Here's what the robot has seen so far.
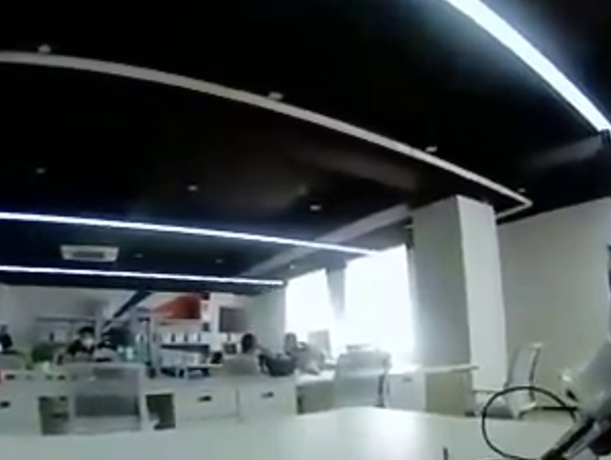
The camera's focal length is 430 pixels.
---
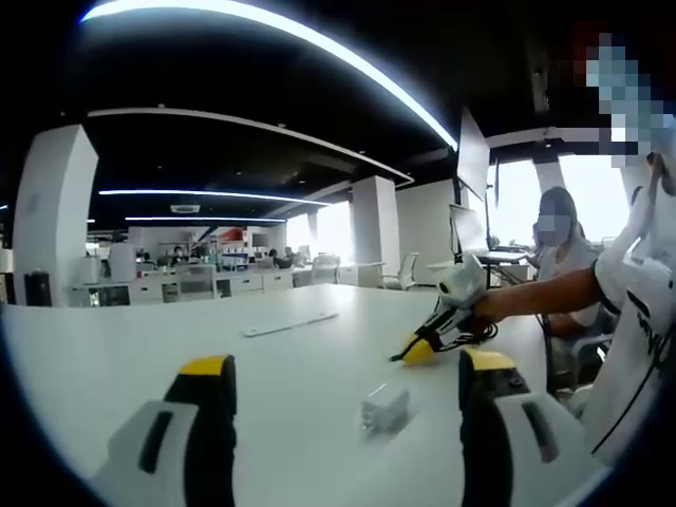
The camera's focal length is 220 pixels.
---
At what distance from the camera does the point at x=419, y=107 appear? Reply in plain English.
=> The camera is 204 cm from the point at x=419, y=107.
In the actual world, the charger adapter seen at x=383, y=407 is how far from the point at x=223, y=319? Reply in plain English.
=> About 60 cm apart.
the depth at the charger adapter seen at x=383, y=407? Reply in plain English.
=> The depth is 18 cm.
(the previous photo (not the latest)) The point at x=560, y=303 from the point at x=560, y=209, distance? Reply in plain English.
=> About 122 cm, straight-line.
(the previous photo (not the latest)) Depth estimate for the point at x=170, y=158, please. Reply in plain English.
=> Roughly 399 cm from the viewpoint.
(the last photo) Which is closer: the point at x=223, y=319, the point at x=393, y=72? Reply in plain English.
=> The point at x=223, y=319 is nearer the lens.
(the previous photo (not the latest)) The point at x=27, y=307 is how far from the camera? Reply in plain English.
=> 606 cm or so.
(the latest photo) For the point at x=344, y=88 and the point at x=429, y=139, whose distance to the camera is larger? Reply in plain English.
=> Farther: the point at x=429, y=139
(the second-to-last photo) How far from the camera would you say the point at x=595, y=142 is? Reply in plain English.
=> 362 cm, roughly.
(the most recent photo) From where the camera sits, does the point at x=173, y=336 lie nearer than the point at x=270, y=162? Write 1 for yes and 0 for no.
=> 1
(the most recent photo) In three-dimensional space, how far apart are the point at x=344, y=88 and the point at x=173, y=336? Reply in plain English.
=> About 289 cm, straight-line.
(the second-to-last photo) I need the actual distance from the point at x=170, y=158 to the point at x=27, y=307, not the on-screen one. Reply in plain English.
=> Close to 436 cm.
